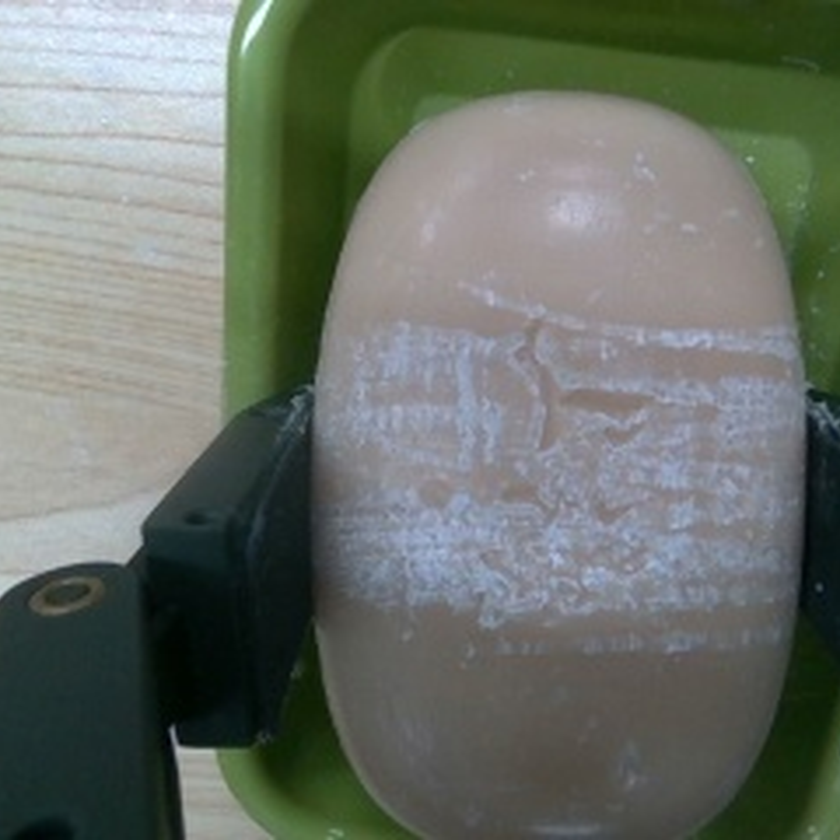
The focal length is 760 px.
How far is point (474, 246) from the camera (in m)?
0.070
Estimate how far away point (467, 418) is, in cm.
7.2
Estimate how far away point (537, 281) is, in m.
0.070
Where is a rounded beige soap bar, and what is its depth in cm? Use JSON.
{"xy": [561, 446], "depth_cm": 7.2}
